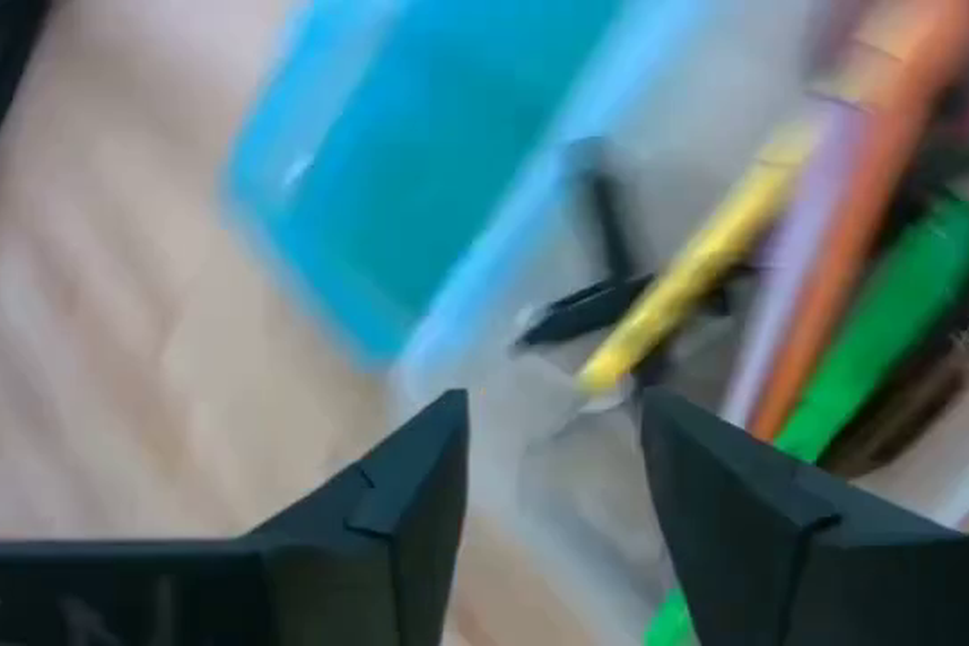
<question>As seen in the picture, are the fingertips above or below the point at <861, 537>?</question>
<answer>above</answer>
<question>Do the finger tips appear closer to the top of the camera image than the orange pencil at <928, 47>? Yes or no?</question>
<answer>no</answer>
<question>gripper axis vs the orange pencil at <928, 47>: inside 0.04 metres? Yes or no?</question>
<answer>no</answer>
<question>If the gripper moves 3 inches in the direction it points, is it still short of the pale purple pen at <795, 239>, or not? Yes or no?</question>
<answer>no</answer>
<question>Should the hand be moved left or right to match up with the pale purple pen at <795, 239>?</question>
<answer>right</answer>
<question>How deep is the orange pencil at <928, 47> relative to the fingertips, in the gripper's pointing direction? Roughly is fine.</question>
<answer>0.04 metres</answer>
